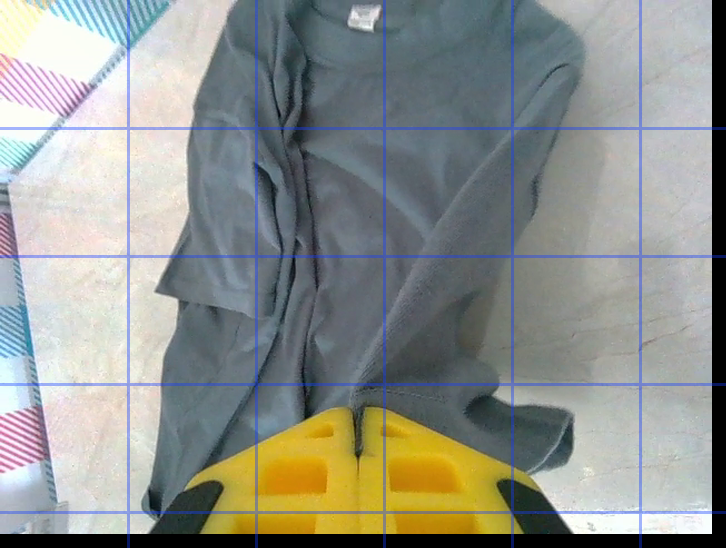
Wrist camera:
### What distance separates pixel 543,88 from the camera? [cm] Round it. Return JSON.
{"answer_cm": 26}

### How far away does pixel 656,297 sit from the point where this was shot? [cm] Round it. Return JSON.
{"answer_cm": 24}

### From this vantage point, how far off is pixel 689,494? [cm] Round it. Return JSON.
{"answer_cm": 24}

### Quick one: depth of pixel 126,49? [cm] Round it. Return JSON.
{"answer_cm": 55}

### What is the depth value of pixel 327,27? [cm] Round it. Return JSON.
{"answer_cm": 36}

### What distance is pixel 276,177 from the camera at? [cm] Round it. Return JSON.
{"answer_cm": 34}

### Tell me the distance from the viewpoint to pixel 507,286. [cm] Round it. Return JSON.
{"answer_cm": 29}

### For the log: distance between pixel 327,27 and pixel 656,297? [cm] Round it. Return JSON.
{"answer_cm": 31}

